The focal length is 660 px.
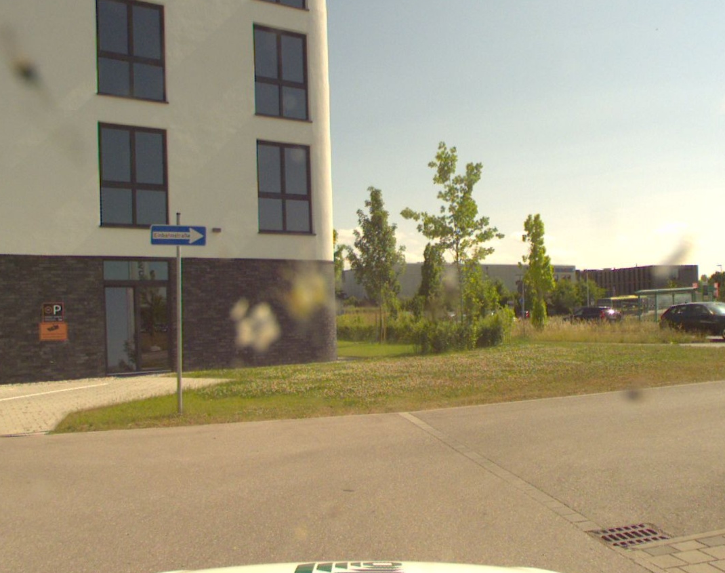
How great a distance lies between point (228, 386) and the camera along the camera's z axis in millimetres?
12957

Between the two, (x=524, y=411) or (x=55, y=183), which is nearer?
(x=524, y=411)

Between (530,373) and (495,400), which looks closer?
(495,400)

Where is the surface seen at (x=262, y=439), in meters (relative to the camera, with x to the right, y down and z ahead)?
(-1.21, 1.80, 7.75)

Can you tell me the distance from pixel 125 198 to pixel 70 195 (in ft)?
4.72

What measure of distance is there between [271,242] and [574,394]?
989cm

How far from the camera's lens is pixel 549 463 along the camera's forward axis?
6.33 metres

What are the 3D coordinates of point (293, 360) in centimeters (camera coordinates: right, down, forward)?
(-197, 203, 1813)

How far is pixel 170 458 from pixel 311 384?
540 centimetres

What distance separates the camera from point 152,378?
50.5 ft

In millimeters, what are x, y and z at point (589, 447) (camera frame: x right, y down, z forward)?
(2364, 1673, 6915)

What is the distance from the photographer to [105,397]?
11.7m

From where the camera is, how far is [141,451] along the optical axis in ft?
22.9

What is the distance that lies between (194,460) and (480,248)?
687 inches

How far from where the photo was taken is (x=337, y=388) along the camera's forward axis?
37.9 ft

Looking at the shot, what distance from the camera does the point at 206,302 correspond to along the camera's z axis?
1694 centimetres

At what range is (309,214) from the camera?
1882 cm

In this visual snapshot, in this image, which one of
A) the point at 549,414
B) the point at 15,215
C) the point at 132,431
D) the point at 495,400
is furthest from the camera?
the point at 15,215

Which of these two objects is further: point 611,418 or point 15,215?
point 15,215

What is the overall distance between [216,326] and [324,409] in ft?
26.4

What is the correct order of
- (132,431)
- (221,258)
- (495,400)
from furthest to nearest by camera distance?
(221,258)
(495,400)
(132,431)

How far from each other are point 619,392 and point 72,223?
487 inches

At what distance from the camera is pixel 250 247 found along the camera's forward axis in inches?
696
